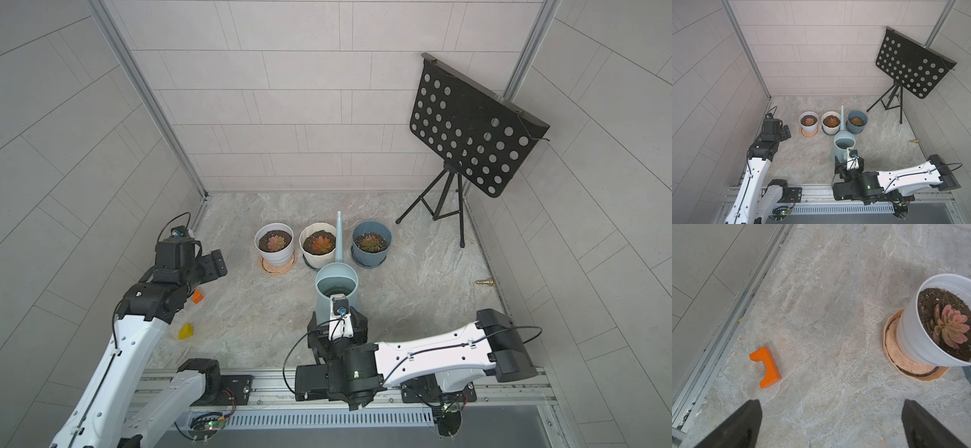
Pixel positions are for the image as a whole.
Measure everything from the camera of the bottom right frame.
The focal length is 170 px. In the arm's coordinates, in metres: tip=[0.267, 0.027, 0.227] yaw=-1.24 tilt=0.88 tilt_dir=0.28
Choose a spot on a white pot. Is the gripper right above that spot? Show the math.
White pot: pixel (953, 321)
Spot straight below the gripper: (825, 394)
Gap right in the image ~ 0.186 m
Gap up in the image ~ 0.094 m
Image right, in the arm's axes = (cos(yaw), sin(yaw)) = (cos(-1.24), sin(-1.24)) = (0.325, -0.946)
Image up, in the arm's axes = (-sin(yaw), cos(yaw)) = (0.946, 0.325)
Move = gap right * image right + gap up * image up = 0.186 * (0.325, -0.946) + 0.094 * (0.946, 0.325) = (0.149, -0.145) m
Goal = tip + move = (0.267, 0.027) + (0.149, -0.145) = (0.416, -0.118) m
Length of the move = sqrt(0.149**2 + (-0.145)**2) = 0.208 m
Lined up (within 0.02 m)? 0.208 >= 0.02, so no
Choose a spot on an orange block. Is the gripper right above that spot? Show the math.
Orange block: pixel (773, 369)
Spot straight below the gripper: (825, 394)
Gap right in the image ~ -0.089 m
Gap up in the image ~ 0.037 m
Image right, in the arm's axes = (cos(yaw), sin(yaw)) = (cos(-1.24), sin(-1.24)) = (0.325, -0.946)
Image up, in the arm's axes = (-sin(yaw), cos(yaw)) = (0.946, 0.325)
Move = gap right * image right + gap up * image up = -0.089 * (0.325, -0.946) + 0.037 * (0.946, 0.325) = (0.006, 0.096) m
Goal = tip + move = (0.267, 0.027) + (0.006, 0.096) = (0.273, 0.123) m
Length of the move = sqrt(0.006**2 + 0.096**2) = 0.096 m
Lined up (within 0.02 m)? 0.096 >= 0.02, so no
